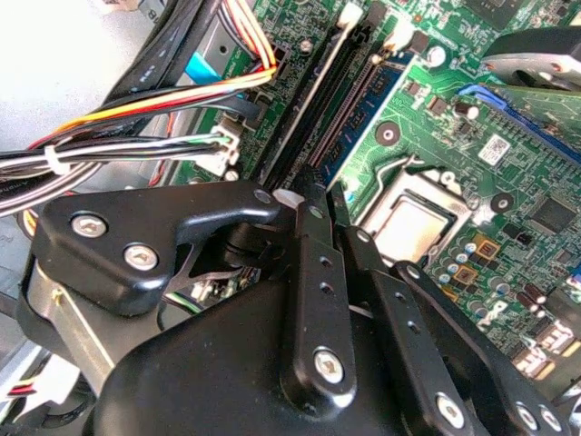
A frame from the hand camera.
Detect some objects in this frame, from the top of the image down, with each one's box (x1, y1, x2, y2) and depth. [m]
green expansion card: [230, 0, 581, 398]; 0.191 m
multicolored cable bundle: [0, 0, 277, 217]; 0.115 m
black RAM slot: [250, 29, 337, 182]; 0.159 m
blue expansion slot: [319, 52, 414, 186]; 0.149 m
green motherboard: [340, 67, 581, 354]; 0.183 m
white power connector: [192, 118, 243, 177]; 0.151 m
white power connector: [18, 354, 80, 417]; 0.128 m

